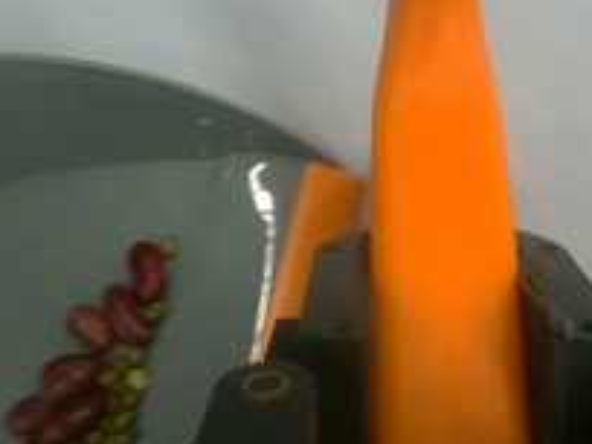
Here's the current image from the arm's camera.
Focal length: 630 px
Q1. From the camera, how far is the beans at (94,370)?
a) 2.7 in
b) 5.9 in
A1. b

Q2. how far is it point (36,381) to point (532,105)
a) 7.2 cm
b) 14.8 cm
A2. b

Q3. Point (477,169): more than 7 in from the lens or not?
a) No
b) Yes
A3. a

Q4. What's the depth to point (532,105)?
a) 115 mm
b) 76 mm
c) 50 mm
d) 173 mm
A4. d

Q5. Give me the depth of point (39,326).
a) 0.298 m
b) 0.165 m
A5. b

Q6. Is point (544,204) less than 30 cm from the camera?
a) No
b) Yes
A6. b

